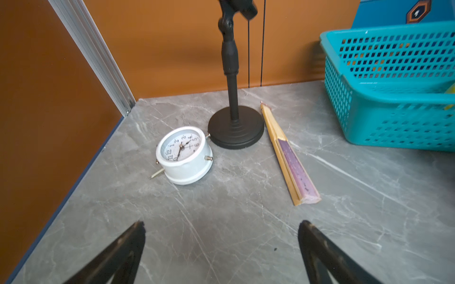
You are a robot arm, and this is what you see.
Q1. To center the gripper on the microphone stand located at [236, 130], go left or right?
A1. The answer is right.

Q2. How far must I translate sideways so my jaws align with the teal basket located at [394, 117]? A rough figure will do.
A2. Around 0.22 m right.

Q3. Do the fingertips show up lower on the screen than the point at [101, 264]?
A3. No.

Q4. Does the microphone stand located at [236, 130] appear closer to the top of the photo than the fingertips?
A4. Yes.

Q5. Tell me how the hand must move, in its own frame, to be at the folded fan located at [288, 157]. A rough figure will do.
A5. Go 0.10 m right, 0.05 m down and 0.14 m forward.

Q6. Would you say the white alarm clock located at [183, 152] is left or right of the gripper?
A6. The answer is left.

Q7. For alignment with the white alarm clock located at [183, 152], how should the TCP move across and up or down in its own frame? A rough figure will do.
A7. Shift 0.06 m left and 0.04 m down.

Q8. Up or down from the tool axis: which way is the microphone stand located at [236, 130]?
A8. You'd move down.

